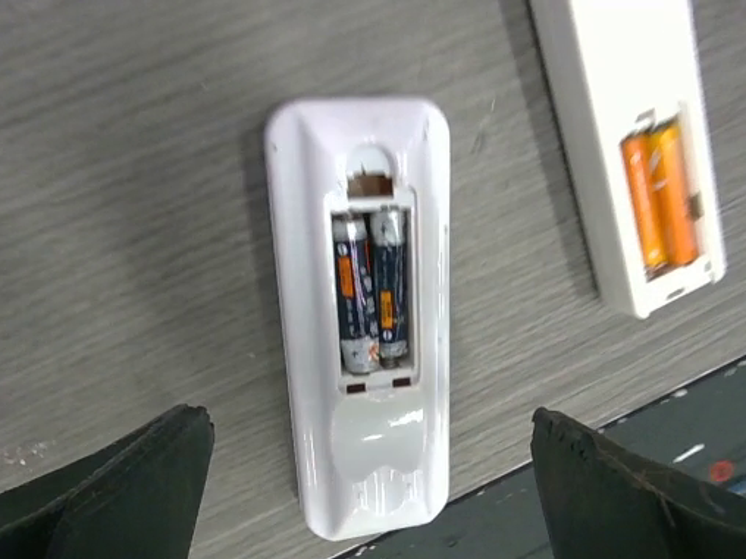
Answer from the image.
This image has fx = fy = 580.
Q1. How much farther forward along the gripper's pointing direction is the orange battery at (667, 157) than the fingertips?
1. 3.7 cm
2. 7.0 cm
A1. 2. 7.0 cm

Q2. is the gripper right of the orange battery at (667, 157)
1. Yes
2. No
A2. 2. No

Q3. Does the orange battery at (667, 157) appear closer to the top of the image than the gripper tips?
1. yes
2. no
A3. 1. yes

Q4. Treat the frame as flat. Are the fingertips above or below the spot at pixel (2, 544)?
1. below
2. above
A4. 2. above

